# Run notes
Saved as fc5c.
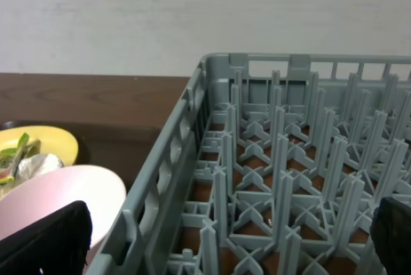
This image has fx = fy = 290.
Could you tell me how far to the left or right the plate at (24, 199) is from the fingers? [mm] left: 193 mm
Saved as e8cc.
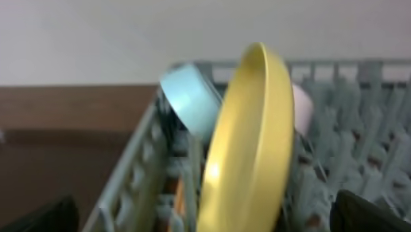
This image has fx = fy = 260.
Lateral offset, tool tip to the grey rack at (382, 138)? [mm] right: 263 mm
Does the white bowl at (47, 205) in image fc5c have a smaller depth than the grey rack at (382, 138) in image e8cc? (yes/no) yes
